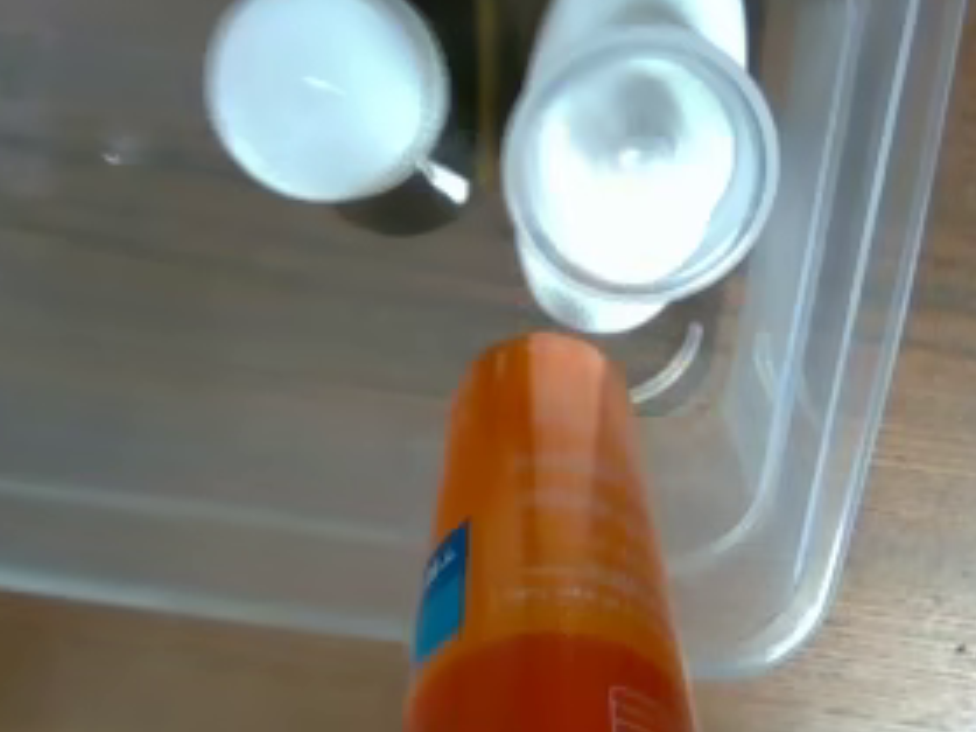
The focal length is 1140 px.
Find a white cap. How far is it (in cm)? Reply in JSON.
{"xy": [323, 64], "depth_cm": 15.0}
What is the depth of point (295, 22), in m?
0.15
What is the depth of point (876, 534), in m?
0.29
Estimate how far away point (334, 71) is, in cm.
15.0
